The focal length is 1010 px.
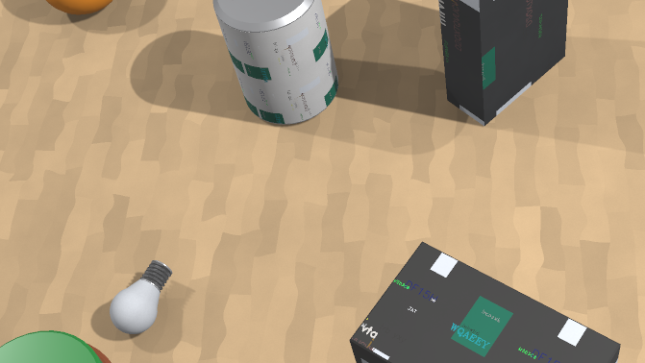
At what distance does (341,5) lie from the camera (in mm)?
828

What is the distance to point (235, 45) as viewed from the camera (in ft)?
2.30

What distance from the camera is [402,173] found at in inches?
28.43

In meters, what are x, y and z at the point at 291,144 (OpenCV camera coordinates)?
(-0.023, -0.028, 0.753)

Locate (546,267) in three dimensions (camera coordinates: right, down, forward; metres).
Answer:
(0.147, 0.056, 0.661)

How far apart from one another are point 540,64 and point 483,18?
0.366 feet

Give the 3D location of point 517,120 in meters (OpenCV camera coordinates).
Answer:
(0.142, -0.044, 0.733)

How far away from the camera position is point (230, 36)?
697mm

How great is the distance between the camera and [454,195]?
704 millimetres

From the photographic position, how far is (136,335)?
0.68m

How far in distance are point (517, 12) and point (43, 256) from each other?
37.6 centimetres

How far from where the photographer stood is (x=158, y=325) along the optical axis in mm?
682

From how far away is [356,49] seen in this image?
2.615 ft

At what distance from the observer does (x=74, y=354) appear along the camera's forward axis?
56.1cm
